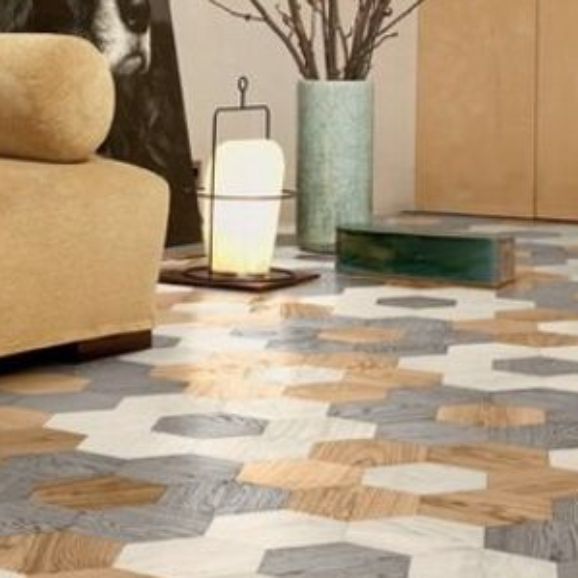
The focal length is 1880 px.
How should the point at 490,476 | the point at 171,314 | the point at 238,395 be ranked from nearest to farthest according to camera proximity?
1. the point at 490,476
2. the point at 238,395
3. the point at 171,314

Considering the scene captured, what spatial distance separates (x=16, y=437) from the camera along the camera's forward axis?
2882 millimetres

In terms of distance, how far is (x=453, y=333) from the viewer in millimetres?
3827

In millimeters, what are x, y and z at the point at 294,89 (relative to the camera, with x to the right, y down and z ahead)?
(16, -603, 5797)

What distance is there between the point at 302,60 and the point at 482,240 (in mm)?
984

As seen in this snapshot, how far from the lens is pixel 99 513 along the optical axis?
242 cm

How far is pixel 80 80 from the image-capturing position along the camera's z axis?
3446mm

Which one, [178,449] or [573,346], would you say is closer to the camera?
[178,449]

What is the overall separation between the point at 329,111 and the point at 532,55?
1108 millimetres

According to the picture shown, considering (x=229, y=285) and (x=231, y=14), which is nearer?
(x=229, y=285)

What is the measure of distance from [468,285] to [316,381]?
125 centimetres

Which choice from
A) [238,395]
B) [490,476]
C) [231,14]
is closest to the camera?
[490,476]

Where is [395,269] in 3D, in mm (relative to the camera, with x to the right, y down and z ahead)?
(255, -45, 4568)

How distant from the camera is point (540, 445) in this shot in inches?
111

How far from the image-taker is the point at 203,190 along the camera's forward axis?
4391 millimetres

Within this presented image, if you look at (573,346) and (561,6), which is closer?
(573,346)

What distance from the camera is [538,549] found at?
2.25m

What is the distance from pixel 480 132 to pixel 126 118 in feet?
5.07

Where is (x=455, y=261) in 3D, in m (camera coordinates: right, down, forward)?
(0.39, -0.06, 4.48)

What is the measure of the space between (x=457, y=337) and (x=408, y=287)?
71 centimetres

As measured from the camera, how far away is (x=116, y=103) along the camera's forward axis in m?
4.87

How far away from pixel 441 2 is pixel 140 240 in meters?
2.74

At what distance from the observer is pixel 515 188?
5994mm
